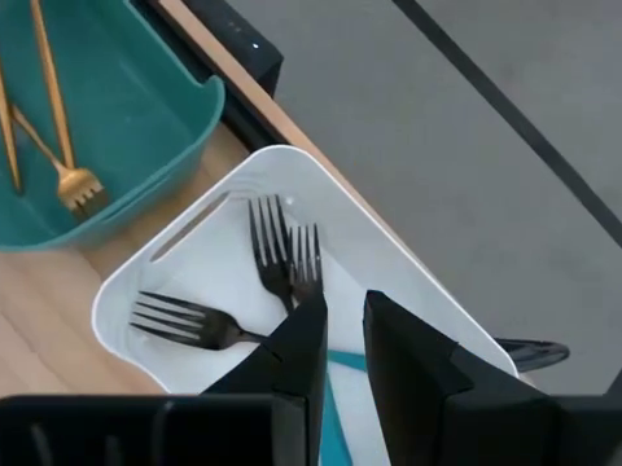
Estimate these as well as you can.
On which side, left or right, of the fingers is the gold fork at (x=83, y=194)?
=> left
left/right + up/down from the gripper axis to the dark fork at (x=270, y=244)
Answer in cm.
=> left 3.7cm, down 5.0cm
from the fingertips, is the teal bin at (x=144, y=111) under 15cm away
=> no
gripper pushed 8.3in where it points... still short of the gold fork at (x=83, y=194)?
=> no
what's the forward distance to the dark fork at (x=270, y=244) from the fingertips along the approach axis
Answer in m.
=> roughly 0.169m
